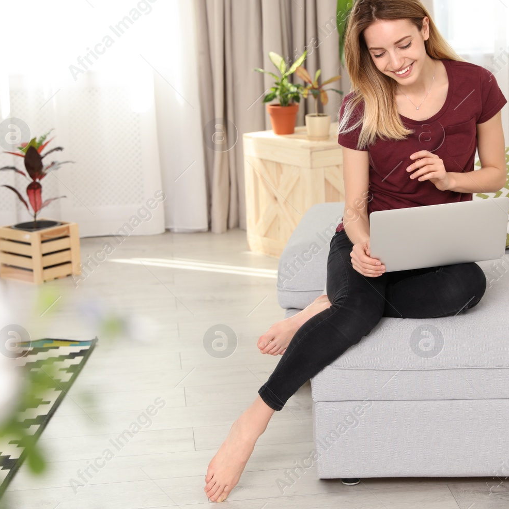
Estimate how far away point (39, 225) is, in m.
3.230
